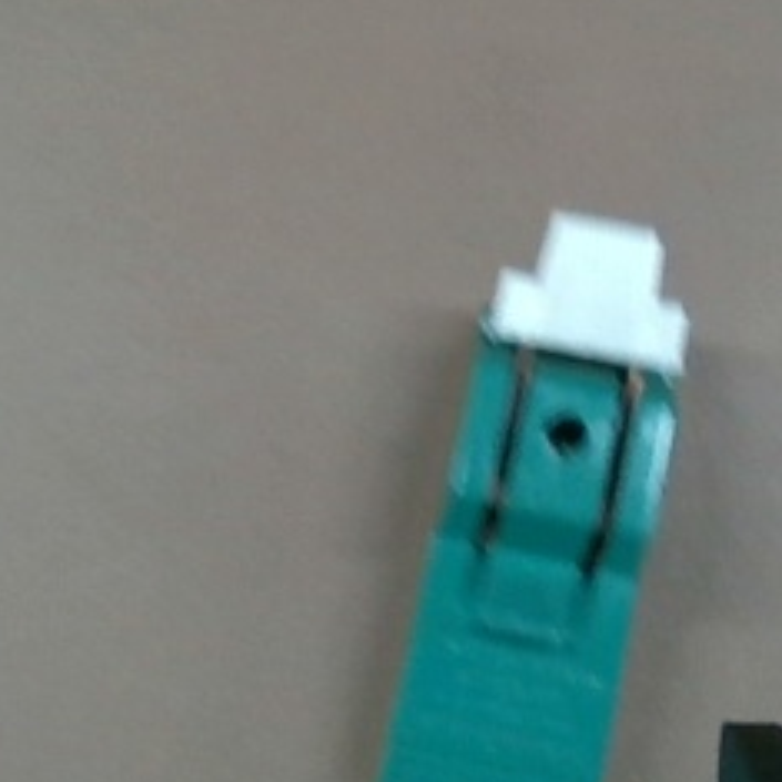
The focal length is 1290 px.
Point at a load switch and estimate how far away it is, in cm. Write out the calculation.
Pixel: (547, 667)
Edges: (427, 551), (635, 594)
Size in the image = √((635 − 427)² + (594 − 551)²) = 212 px
Physical size ≈ 4.3 cm
Distance = focal length × physical size ÷ size in the image = 1290 × 4.3 ÷ 212 = 26.2 cm
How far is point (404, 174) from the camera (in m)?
0.319
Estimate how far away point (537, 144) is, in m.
0.321
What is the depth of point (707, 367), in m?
0.306
